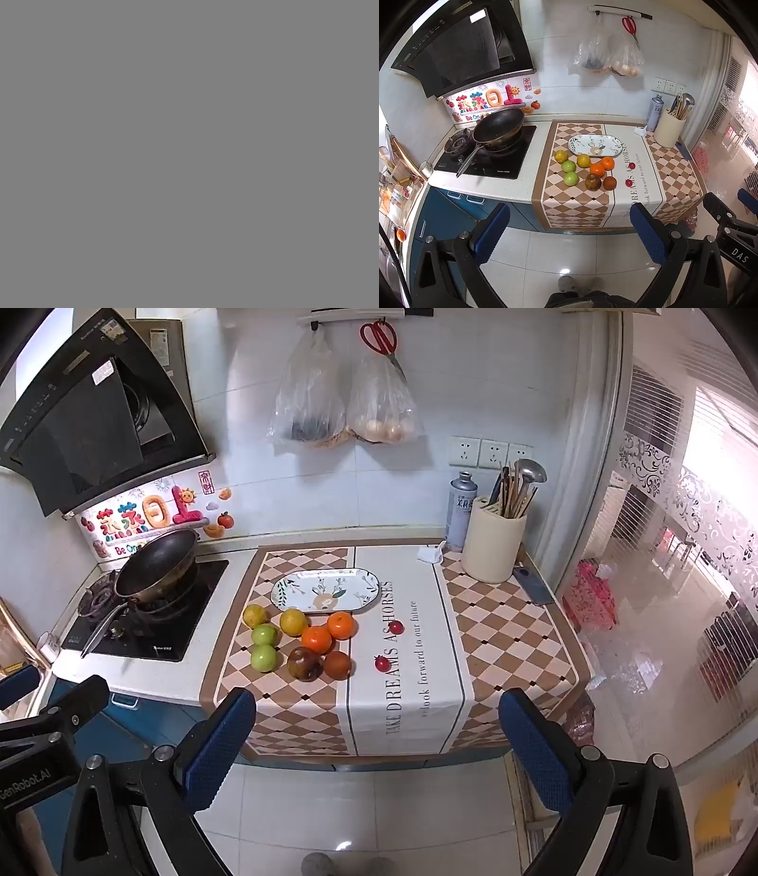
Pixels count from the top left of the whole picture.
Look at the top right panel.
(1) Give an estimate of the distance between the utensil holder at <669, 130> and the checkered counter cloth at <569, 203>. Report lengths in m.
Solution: 0.655 m.
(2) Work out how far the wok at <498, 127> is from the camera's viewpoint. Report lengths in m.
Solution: 0.790 m.
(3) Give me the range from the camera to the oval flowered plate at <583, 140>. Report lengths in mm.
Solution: 776 mm.
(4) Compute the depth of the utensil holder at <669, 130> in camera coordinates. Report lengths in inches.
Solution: 25.7 in.
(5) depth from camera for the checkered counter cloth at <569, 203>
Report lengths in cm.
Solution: 55.4 cm.
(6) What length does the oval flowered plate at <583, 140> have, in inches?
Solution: 11.2 in.
